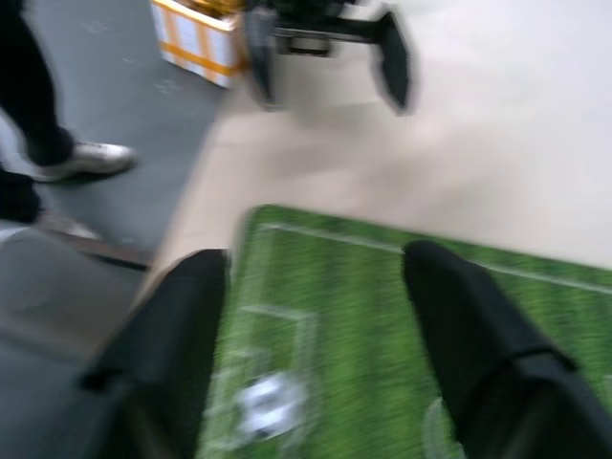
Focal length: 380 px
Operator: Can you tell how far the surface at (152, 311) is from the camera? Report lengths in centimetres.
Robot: Looks like 7.2 cm.
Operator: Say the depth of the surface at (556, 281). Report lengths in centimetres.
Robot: The camera is 20.6 cm from the surface at (556, 281).
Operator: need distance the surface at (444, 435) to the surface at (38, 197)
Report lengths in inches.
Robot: Roughly 40.6 in in a straight line.
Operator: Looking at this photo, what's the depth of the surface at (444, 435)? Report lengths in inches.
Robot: Looks like 6.4 in.
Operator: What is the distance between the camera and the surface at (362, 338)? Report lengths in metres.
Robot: It's 0.180 m away.
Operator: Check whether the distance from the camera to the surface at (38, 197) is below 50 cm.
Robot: nope
